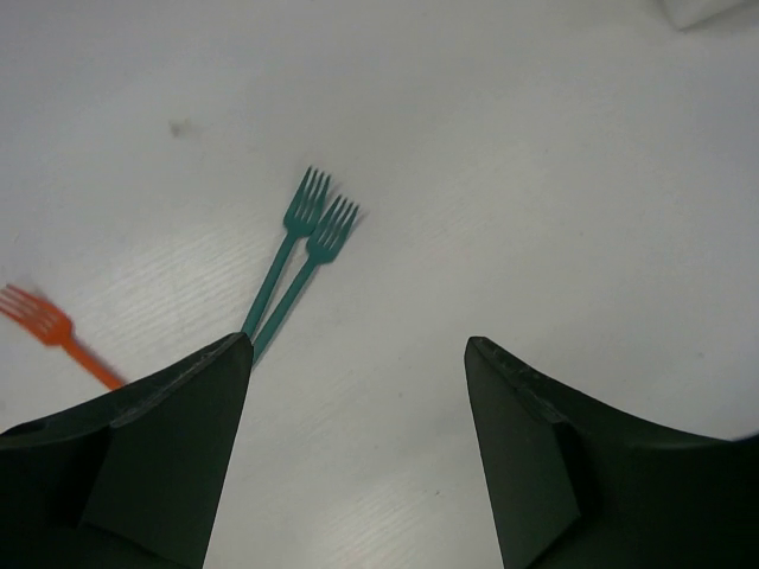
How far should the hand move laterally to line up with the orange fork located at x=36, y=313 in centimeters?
From here, 21.8 centimeters left.
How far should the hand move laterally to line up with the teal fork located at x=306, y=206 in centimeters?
From here, 4.3 centimeters left.
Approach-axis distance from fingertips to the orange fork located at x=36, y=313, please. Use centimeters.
That'd be 9.8 centimeters.
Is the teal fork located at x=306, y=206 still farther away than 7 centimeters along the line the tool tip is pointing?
Yes
